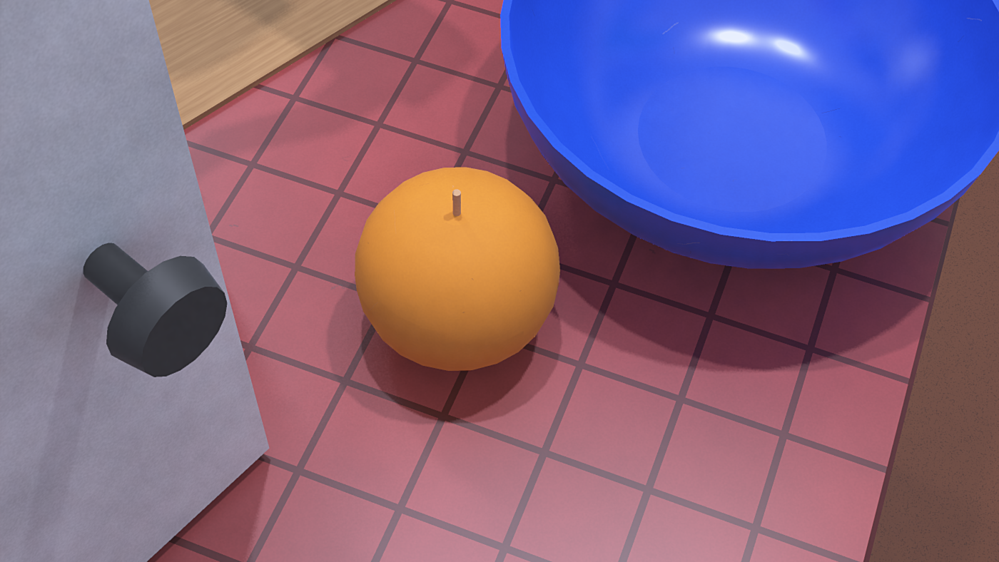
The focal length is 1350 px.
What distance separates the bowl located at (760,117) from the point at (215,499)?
24.5 cm

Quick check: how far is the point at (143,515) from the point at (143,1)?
17.6 cm

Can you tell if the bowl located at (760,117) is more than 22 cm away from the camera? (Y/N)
Y

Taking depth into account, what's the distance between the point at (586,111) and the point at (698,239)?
10.2 cm

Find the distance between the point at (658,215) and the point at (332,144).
14.6 cm

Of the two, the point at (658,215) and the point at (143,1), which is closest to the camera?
The point at (143,1)

